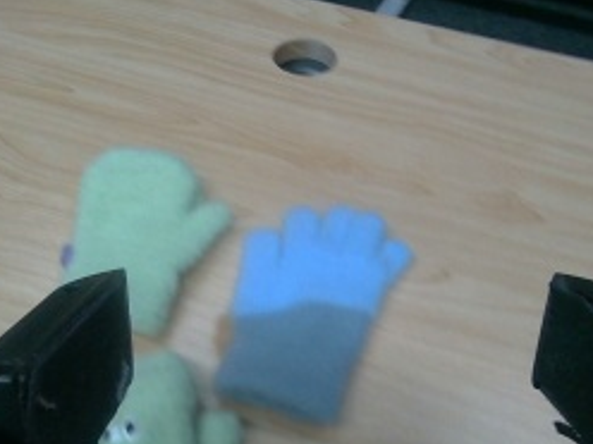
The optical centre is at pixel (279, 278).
What translation vector, in cm, points from the camera to the blue glove? Axes: x right, y down, z forward.
=> (1.5, 1.5, 25.5)
Taking the camera as the origin, where is the green mitten? Express it as x, y, z in cm along x right, y down, z forward.
=> (-7.3, -2.5, 27.0)
